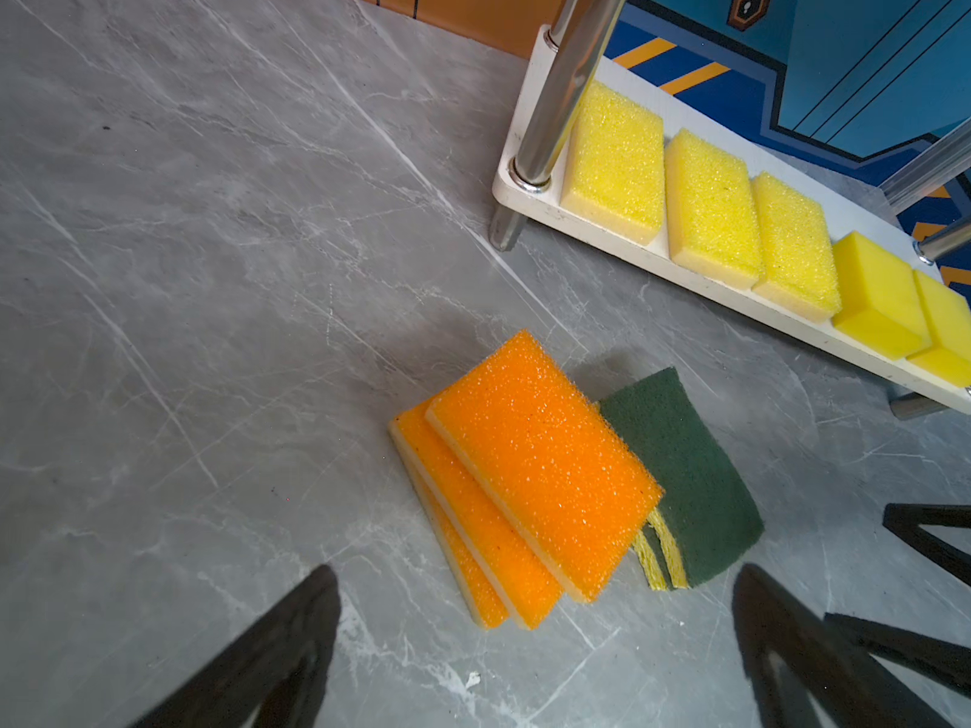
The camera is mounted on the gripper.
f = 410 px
<question>Swiping the green-topped sponge seen at <704, 524> away from the gripper: right or left, from the camera's view?</question>
<answer>right</answer>
<question>After a vertical cut through the gripper's center, which piece, left or right, should I keep to get rid of the green-topped sponge seen at <704, 524>?</question>
<answer>left</answer>
